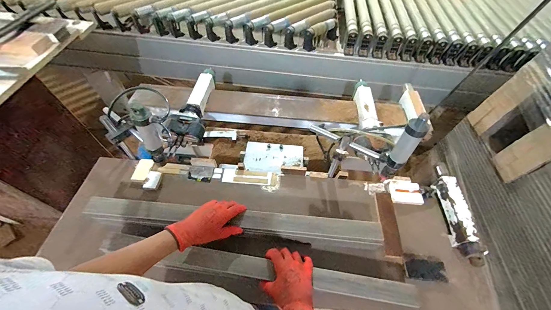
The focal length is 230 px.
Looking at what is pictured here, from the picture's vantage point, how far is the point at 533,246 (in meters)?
0.874

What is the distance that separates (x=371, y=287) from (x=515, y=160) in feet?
2.722

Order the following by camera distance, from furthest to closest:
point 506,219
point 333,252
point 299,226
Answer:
point 506,219, point 333,252, point 299,226

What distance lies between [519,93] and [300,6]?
42.76 inches

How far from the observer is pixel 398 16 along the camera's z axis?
132.8 cm

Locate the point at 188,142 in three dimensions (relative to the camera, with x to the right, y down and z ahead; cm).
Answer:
(-31.1, -4.6, 83.1)

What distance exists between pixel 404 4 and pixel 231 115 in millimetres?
1330

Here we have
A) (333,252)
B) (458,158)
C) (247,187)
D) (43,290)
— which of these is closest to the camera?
(43,290)

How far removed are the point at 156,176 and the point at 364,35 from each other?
3.962 ft

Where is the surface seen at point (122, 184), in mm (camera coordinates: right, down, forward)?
(-479, 94, 726)

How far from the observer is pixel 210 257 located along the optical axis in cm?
57.4

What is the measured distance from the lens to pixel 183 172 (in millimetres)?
778

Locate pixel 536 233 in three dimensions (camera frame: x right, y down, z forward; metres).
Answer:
(0.978, 0.294, 0.871)

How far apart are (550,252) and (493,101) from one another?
24.38 inches

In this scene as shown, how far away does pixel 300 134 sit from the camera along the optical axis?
4.053 feet

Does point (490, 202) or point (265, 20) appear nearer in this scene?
point (490, 202)

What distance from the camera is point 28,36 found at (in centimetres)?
81.0

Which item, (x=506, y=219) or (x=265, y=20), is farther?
(x=265, y=20)

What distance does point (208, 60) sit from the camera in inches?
55.23

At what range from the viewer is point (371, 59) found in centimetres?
131.1

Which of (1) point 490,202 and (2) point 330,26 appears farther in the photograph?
(2) point 330,26

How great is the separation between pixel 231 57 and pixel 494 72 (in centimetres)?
152.2

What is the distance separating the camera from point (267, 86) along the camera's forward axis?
1545mm
